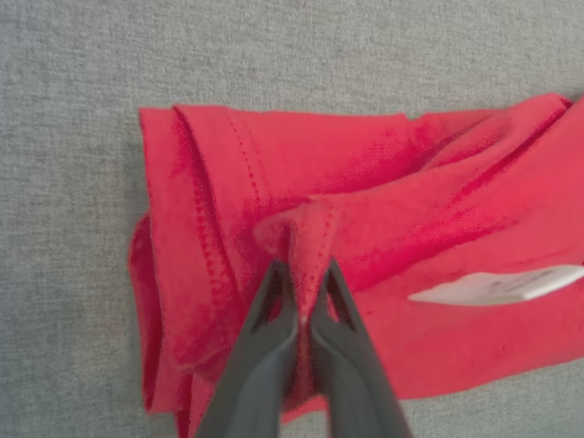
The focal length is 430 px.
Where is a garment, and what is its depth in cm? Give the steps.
Pixel: (526, 187)
Edges: (451, 112), (472, 386)
Span in pixels = sqrt((472 - 451)^2 + (386 - 112)^2) = 275 px
Physical span: about 12.5 cm
Depth = focal length * physical span / span in pixels = 430 * 12.5 / 275 = 19.5 cm
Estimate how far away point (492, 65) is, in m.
0.208
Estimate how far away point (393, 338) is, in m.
0.178
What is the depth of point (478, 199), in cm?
17.8
